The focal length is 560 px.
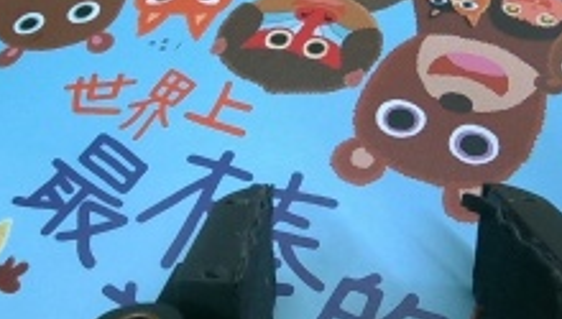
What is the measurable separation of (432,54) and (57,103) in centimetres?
9.8

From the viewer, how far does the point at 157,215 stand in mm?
126

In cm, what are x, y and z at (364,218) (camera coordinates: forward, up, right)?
(11.8, -1.3, 1.8)

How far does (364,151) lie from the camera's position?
0.128 m

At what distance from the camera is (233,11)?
6.38 inches

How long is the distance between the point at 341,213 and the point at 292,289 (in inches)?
0.79

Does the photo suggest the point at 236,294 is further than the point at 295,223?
No

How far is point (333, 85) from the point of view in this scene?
141 mm

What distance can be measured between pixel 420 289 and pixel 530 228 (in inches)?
1.50

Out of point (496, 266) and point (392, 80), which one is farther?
point (392, 80)

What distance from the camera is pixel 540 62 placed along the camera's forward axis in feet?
0.446

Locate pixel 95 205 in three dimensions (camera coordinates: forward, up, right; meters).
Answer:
(0.130, -0.011, -0.042)

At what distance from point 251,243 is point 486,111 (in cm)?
7.8

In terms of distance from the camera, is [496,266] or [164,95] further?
[164,95]

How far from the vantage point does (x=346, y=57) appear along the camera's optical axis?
5.75 inches

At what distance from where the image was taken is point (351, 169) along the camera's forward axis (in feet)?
0.413

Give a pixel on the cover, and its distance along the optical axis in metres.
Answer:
(174, 82), 0.149 metres

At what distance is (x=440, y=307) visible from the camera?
0.104m
